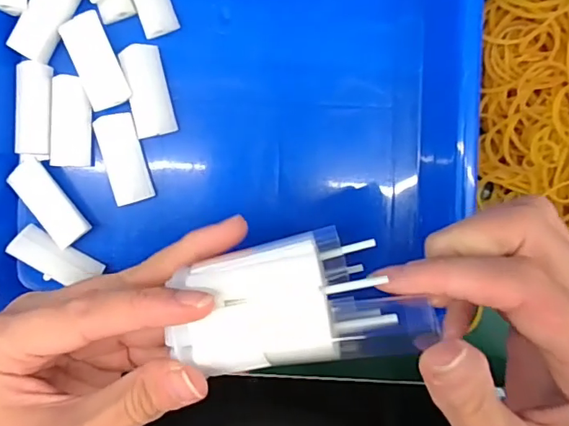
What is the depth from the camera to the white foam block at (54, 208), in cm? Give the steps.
Edges: (17, 164), (78, 239)
True span across the line of sight ≈ 4.9 cm
Span in pixels = √((78 − 17)² + (239 − 164)²) = 97 px
Focal length ≈ 490 px
Depth = focal length × true span / span in pixels = 490 × 4.9 / 97 = 24.8 cm
